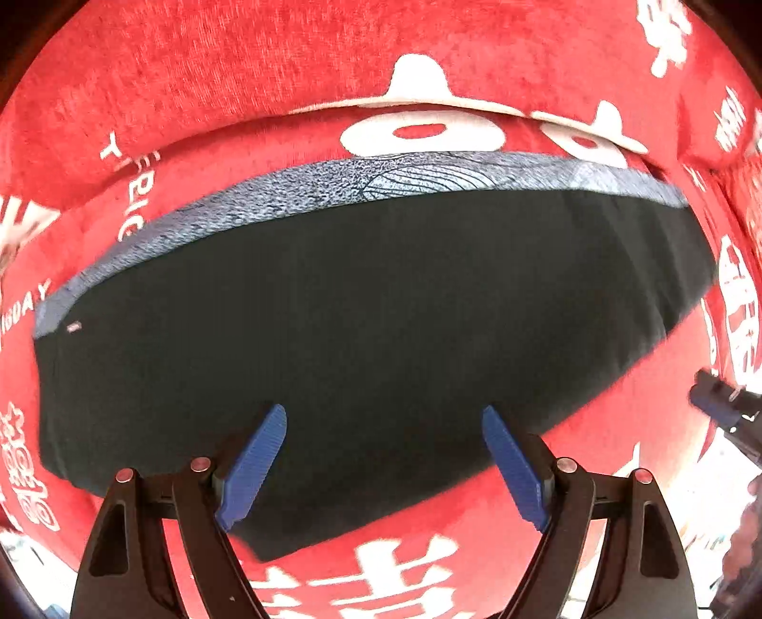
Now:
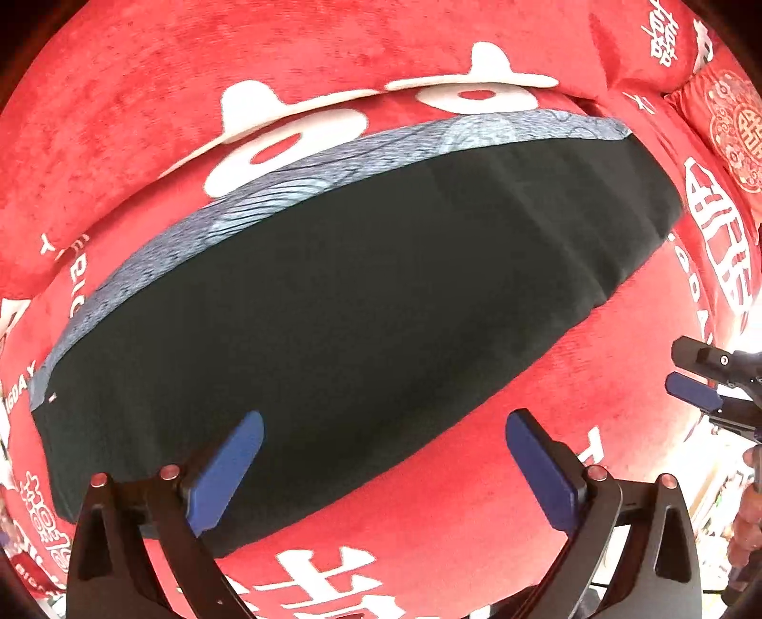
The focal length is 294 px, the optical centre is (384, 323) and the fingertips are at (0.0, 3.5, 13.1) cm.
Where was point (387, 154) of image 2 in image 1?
[536, 174]
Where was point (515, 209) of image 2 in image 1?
[620, 250]
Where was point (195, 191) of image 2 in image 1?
[325, 142]
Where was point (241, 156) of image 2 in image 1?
[382, 124]
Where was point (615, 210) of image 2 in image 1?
[673, 267]
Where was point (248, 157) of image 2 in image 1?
[391, 129]
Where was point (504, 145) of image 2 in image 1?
[611, 195]
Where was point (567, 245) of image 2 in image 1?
[648, 288]
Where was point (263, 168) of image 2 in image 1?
[411, 145]
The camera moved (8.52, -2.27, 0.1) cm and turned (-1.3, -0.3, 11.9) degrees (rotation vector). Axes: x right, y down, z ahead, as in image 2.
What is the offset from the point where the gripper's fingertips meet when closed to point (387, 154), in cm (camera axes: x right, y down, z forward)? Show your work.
Match in image 1: (536, 174)
Lens distortion: too large to triangulate
Estimated depth: about 17.0 cm
Right of the camera: about 0.2 cm
Down from the camera: about -11.1 cm
From the fingertips = (right, down, depth) - fingertips = (0.2, -11.1, 17.0) - (0.0, 3.5, 13.1) = (0.2, -14.6, 3.9) cm
Between the fingers? no
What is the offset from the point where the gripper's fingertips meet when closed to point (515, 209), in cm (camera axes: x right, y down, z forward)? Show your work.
Match in image 1: (620, 250)
Lens distortion: too large to triangulate
Estimated depth: about 17.0 cm
Right of the camera: about 8.7 cm
Down from the camera: about -7.5 cm
From the fingertips = (right, down, depth) - fingertips = (8.7, -7.5, 17.0) - (0.0, 3.5, 13.1) = (8.7, -11.0, 3.9) cm
Between the fingers? no
